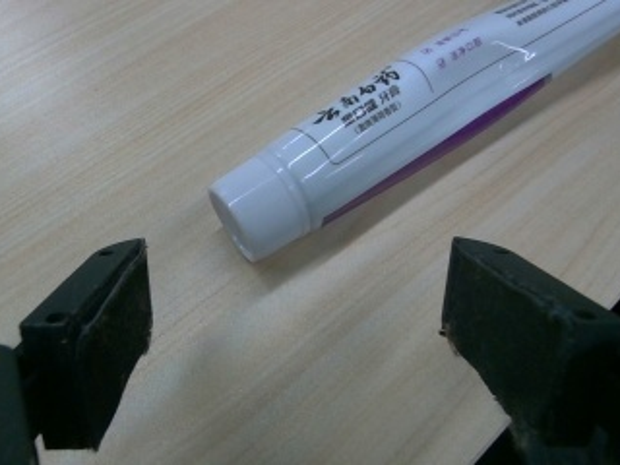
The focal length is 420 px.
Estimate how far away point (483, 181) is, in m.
0.146
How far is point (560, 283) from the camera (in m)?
0.072
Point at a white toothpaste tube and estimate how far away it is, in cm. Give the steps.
Location: (438, 95)
Opposite edges: (405, 56), (460, 143)
Apparent size = √((460 − 405)² + (143 − 56)²) = 103 px
True size ≈ 3.4 cm
Depth = focal length × true size ÷ apparent size = 420 × 3.4 ÷ 103 = 13.9 cm
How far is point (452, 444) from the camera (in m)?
0.110
